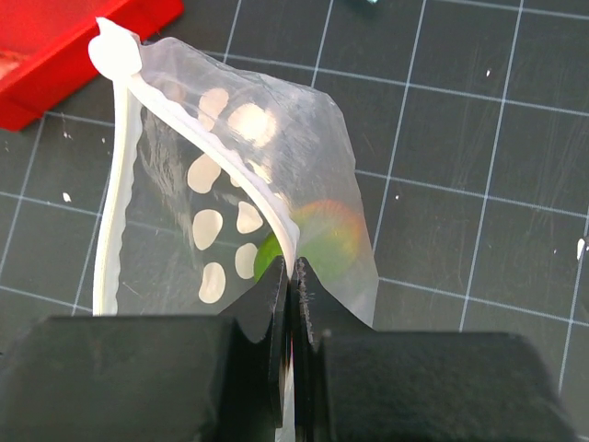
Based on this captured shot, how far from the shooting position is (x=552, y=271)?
0.37 m

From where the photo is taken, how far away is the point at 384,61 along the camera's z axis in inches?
15.92

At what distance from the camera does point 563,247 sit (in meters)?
0.37

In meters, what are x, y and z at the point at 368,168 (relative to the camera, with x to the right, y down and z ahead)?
(0.079, -0.056, 0.395)

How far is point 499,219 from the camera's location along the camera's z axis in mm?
377

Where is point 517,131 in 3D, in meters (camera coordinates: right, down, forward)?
(0.238, -0.096, 0.384)

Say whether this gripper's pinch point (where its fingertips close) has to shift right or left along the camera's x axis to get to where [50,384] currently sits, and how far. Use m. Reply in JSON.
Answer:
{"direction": "left", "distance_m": 0.018}

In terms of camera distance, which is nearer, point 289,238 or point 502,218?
point 289,238

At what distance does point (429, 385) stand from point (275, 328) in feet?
0.17

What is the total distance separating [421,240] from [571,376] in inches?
7.76

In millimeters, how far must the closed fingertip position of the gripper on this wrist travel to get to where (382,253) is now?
254

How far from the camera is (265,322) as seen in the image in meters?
0.08

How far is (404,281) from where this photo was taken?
380mm

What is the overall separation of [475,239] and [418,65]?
0.661 ft

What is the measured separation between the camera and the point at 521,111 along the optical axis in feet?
1.26

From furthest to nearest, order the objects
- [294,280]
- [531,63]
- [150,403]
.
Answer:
[531,63] → [294,280] → [150,403]

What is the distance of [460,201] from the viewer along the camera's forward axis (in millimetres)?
382

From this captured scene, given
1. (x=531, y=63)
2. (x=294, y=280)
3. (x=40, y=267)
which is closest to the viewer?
(x=294, y=280)

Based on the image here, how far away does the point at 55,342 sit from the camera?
0.03 meters

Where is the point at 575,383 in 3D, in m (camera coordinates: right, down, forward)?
(0.278, 0.162, 0.355)

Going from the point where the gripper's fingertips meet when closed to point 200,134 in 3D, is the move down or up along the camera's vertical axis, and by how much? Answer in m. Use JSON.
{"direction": "up", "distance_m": 0.041}

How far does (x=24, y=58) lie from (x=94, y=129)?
0.380 ft

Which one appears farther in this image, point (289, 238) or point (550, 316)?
point (550, 316)

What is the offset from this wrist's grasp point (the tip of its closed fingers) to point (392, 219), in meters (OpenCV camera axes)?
(0.106, -0.019, 0.238)

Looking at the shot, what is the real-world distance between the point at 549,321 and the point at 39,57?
22.83 inches

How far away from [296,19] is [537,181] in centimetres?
32.3

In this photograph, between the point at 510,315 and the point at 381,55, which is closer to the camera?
the point at 510,315
